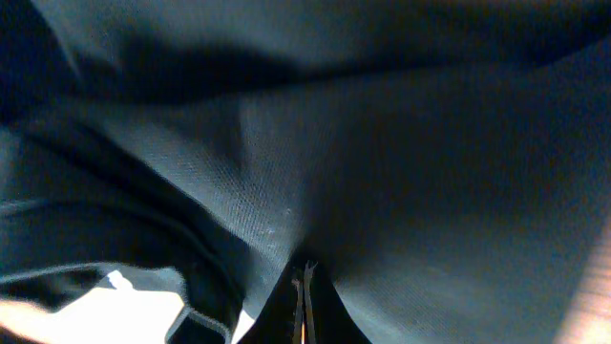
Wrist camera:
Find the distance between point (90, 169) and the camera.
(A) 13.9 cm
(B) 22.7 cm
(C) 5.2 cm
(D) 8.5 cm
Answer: A
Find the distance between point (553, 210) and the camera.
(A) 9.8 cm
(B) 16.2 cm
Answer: A
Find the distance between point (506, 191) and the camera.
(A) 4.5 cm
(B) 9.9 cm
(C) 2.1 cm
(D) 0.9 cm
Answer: B
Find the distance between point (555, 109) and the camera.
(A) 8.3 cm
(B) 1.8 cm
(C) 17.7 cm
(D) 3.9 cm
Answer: A
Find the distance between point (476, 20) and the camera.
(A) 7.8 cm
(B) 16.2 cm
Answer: A
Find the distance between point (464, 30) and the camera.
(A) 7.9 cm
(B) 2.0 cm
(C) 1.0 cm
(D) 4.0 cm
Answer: A
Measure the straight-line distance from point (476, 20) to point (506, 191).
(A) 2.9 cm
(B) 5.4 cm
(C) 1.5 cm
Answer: B
